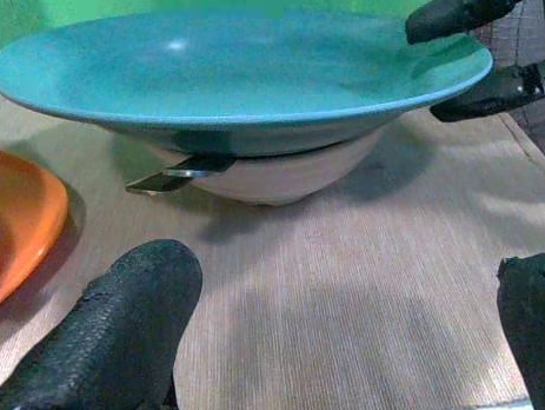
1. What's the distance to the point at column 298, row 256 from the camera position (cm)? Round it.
24 cm
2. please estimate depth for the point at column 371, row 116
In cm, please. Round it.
15 cm
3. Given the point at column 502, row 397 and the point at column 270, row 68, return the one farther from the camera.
the point at column 270, row 68
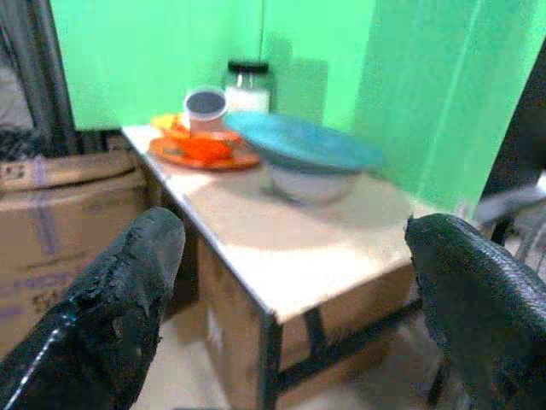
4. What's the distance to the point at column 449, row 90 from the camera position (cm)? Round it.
46 cm
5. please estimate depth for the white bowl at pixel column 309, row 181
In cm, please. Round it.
43 cm
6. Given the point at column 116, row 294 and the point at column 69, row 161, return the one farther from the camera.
the point at column 69, row 161
